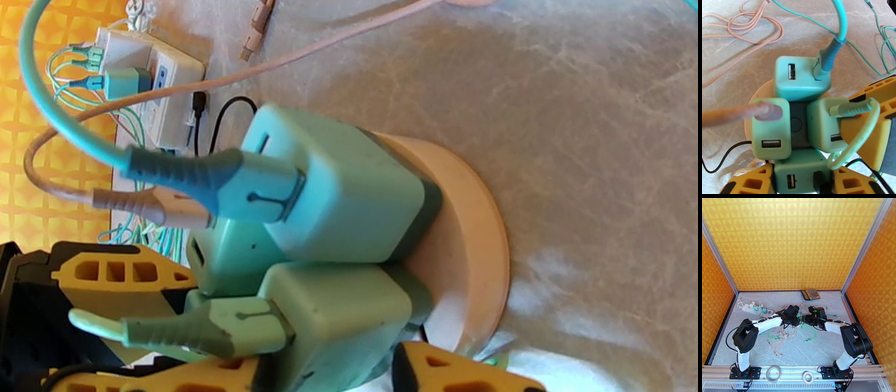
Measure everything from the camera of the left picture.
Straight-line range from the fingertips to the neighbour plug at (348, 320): 1.3 centimetres.
